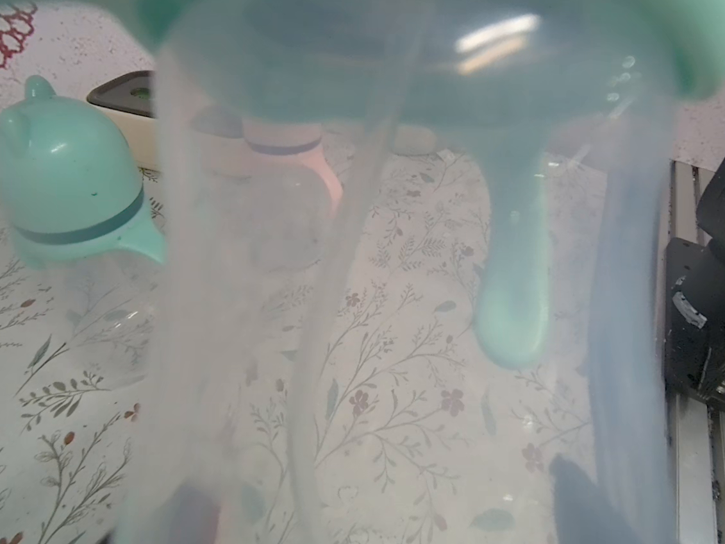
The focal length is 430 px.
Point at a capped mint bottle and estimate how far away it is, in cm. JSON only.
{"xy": [74, 188], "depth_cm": 21.1}
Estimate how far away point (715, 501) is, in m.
0.282
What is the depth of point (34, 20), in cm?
53.2
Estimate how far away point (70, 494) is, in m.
0.256
